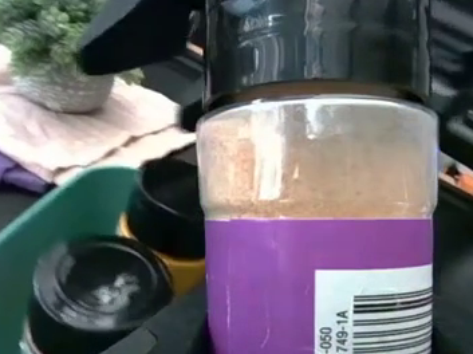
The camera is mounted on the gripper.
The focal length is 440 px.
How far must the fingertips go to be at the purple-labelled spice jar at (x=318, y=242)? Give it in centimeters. The purple-labelled spice jar at (x=318, y=242) is 4.6 cm away.
